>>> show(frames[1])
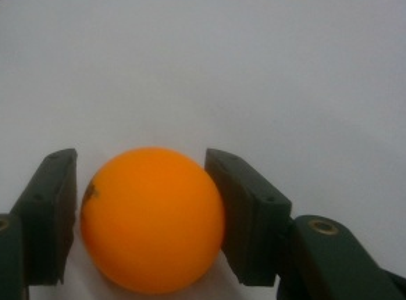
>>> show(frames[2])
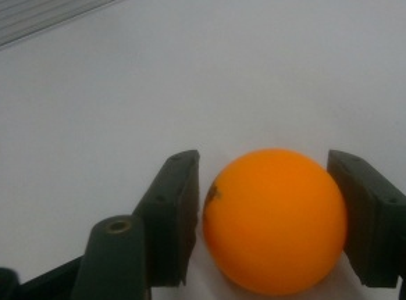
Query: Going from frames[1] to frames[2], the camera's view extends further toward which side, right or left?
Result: left
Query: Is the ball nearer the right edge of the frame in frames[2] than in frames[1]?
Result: yes
